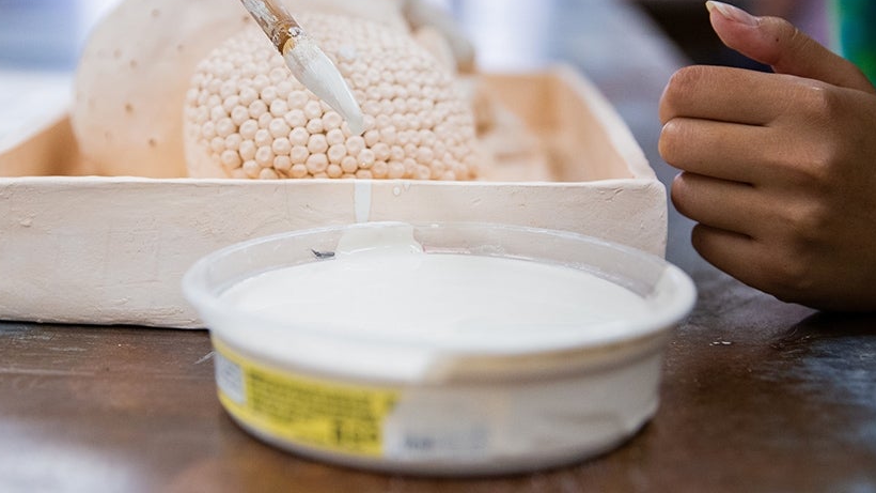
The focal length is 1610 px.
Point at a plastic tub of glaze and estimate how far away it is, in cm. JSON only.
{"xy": [439, 342], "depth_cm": 40.8}
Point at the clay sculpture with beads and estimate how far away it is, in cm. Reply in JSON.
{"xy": [250, 97], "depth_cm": 55.9}
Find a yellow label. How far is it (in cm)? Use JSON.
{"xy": [303, 405], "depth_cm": 42.3}
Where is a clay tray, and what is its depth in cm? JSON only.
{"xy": [165, 228], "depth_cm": 52.5}
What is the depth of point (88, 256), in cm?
52.9
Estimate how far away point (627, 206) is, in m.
0.524
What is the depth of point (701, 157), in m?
0.534
